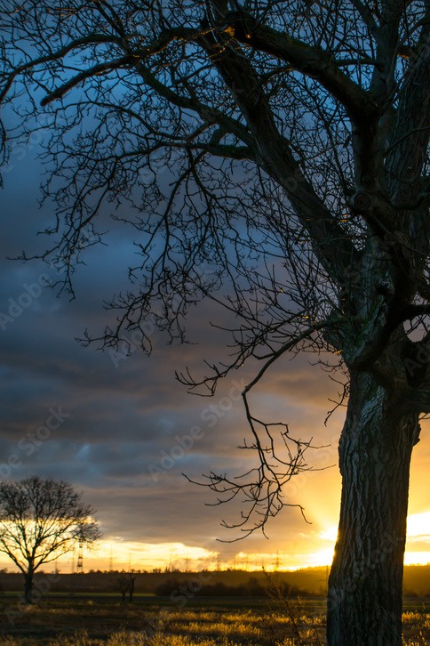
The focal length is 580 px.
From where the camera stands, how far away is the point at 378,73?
18.9 ft

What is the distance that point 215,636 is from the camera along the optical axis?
50.0 feet

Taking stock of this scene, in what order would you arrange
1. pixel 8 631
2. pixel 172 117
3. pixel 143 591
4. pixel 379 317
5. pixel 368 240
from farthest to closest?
pixel 143 591 → pixel 8 631 → pixel 172 117 → pixel 368 240 → pixel 379 317

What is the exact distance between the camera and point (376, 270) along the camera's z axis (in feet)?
15.0

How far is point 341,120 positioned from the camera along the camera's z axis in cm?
419

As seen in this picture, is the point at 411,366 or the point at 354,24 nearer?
the point at 354,24

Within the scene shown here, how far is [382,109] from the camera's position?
3.51m

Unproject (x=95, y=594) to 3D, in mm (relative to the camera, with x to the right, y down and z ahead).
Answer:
(-12578, 28662, 62292)

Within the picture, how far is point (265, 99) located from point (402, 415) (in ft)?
9.79

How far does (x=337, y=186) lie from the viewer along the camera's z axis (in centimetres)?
415

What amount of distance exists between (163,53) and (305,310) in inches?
101

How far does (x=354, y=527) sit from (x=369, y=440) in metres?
0.78

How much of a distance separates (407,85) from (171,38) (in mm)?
2145

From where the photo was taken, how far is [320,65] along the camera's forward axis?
12.1 ft

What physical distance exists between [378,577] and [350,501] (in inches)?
25.9

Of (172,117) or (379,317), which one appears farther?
(172,117)

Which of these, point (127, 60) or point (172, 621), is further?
point (172, 621)

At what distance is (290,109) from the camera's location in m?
5.64

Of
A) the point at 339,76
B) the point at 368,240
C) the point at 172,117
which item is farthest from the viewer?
the point at 172,117

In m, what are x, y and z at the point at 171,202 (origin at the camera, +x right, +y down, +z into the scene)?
(-0.57, -1.58, 7.63)

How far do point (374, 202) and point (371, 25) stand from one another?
12.7 feet

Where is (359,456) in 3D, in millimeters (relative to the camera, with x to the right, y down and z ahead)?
(1325, 1215, 5292)

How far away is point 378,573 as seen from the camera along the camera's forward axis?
5.01 metres
